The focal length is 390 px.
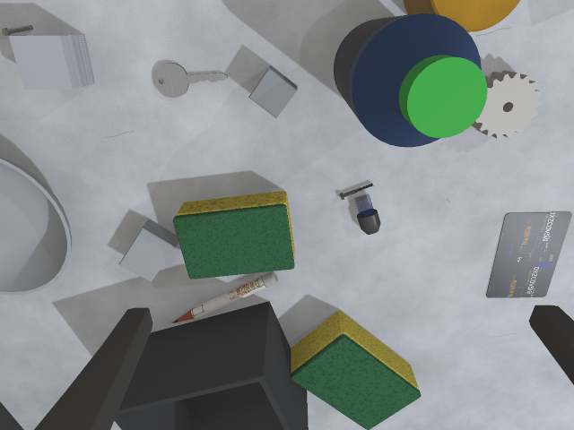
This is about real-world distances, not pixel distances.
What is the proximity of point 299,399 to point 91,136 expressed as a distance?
289 millimetres

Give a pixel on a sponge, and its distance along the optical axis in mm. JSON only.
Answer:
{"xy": [236, 235], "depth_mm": 294}

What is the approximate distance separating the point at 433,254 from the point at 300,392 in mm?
181

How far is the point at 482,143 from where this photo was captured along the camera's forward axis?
293 mm

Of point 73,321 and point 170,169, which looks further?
point 73,321

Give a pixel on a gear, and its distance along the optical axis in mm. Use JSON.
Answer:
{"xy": [508, 104], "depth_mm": 269}

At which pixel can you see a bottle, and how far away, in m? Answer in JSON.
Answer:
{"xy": [411, 78], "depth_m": 0.149}

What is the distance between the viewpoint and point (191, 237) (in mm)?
295

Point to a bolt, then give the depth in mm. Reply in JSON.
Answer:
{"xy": [354, 191], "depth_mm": 307}

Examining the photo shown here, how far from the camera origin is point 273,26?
0.260 meters

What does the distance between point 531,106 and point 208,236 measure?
245mm

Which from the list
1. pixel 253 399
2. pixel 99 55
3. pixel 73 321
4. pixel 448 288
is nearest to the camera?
pixel 99 55

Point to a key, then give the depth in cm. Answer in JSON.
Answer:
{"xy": [180, 79], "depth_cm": 27.3}

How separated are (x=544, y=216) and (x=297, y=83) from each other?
0.751ft

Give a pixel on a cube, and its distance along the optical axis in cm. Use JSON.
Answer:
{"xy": [273, 91], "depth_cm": 25.6}

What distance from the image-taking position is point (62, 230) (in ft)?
1.042

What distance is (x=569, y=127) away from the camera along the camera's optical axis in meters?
0.287

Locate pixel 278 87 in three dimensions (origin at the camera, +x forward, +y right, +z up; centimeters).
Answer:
(25.5, -0.6, 8.4)

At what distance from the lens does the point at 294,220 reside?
324 millimetres

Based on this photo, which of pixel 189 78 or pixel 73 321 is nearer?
pixel 189 78

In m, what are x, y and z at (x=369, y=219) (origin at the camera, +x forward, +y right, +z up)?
(0.308, 0.065, -0.003)

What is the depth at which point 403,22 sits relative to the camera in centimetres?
17.1

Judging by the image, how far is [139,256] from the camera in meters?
0.320
